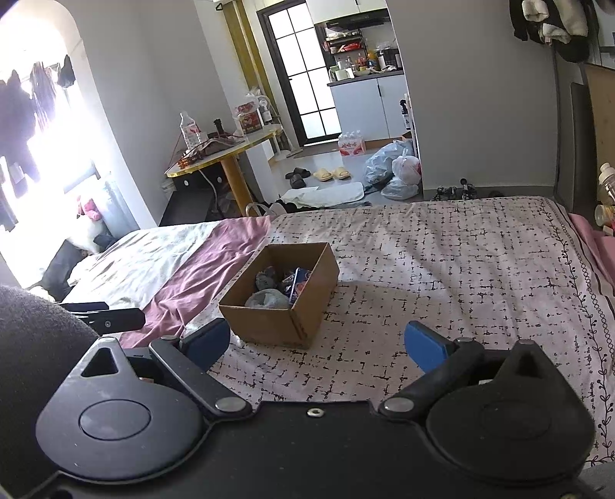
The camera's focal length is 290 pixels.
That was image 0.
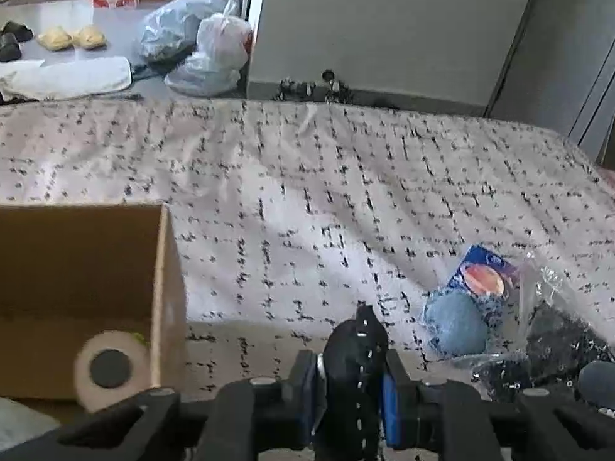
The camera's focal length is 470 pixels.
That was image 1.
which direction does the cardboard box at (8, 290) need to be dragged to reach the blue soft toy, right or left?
right
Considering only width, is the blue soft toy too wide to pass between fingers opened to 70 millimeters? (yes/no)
no
